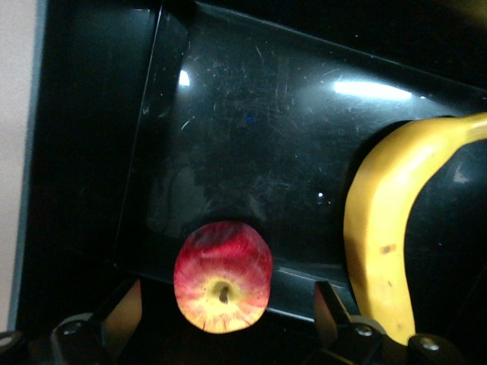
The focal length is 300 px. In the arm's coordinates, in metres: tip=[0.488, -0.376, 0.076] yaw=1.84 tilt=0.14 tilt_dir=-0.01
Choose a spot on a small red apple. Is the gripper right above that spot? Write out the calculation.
Small red apple: at (224, 276)
Going straight down, the gripper lands at: (229, 281)
Offset right in the image ≈ -0.003 m
Offset up in the image ≈ 0.004 m
Image right, in the arm's axes = (cos(yaw), sin(yaw)) = (cos(1.84), sin(1.84)) = (-0.266, 0.964)
Image up, in the arm's axes = (-sin(yaw), cos(yaw)) = (-0.964, -0.266)
Move = offset right * image right + offset up * image up = -0.003 * (-0.266, 0.964) + 0.004 * (-0.964, -0.266) = (-0.003, -0.004) m
Goal = tip + move = (0.488, -0.376) + (-0.003, -0.004) = (0.485, -0.380) m
Distance to move = sqrt((-0.003)^2 + (-0.004)^2) = 0.005 m
Lined up (within 0.02 m)? 0.005 < 0.02, so yes
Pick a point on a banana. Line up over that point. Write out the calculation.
Banana: at (373, 236)
Going straight down, the gripper lands at: (229, 281)
Offset right in the image ≈ 0.094 m
Offset up in the image ≈ 0.019 m
Image right, in the arm's axes = (cos(yaw), sin(yaw)) = (cos(1.84), sin(1.84)) = (-0.266, 0.964)
Image up, in the arm's axes = (-sin(yaw), cos(yaw)) = (-0.964, -0.266)
Move = offset right * image right + offset up * image up = 0.094 * (-0.266, 0.964) + 0.019 * (-0.964, -0.266) = (-0.043, 0.086) m
Goal = tip + move = (0.488, -0.376) + (-0.043, 0.086) = (0.445, -0.290) m
Distance to move = sqrt((-0.043)^2 + 0.086^2) = 0.096 m
Already lined up (within 0.02 m)? 0.096 >= 0.02, so no
